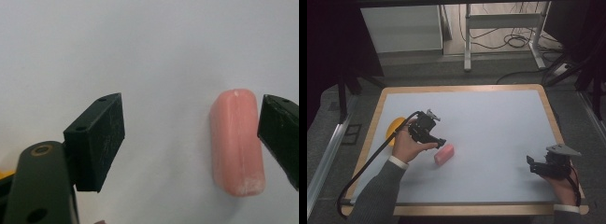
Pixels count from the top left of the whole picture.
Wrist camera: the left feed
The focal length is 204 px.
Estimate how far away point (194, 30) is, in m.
0.225
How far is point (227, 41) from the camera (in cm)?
22.2
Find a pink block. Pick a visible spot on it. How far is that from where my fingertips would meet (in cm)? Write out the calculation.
Where the fingertips would meet: pixel (187, 103), depth ≈ 10.8 cm
Pink block: pixel (236, 140), depth ≈ 14.4 cm
Ahead = object depth - fingertip depth = 14.4 - 10.8 = 3.6 cm
Right of the fingertips ≈ 3.7 cm
Down from the fingertips ≈ 2.5 cm
Total distance = √(ahead² + right² + down²) = √(3.6² + 3.7² + 2.5²) = 5.7 cm
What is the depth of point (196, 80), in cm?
21.2
